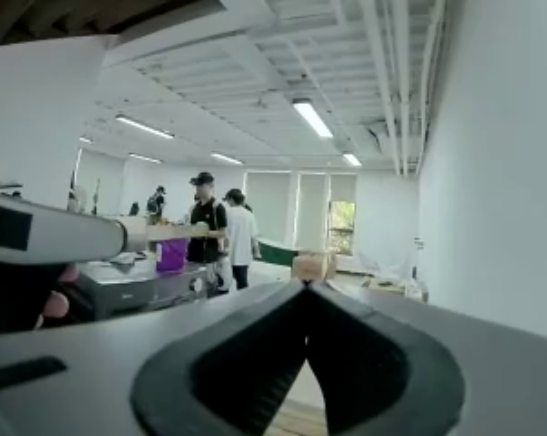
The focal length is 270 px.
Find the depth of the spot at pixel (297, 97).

275 centimeters.

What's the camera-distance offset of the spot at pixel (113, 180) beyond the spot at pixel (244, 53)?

258 centimeters.

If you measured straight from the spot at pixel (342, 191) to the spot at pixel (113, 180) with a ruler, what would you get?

400 centimeters.

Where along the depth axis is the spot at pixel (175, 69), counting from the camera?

260 centimeters.

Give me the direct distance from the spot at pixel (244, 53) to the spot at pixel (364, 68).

110 centimeters.

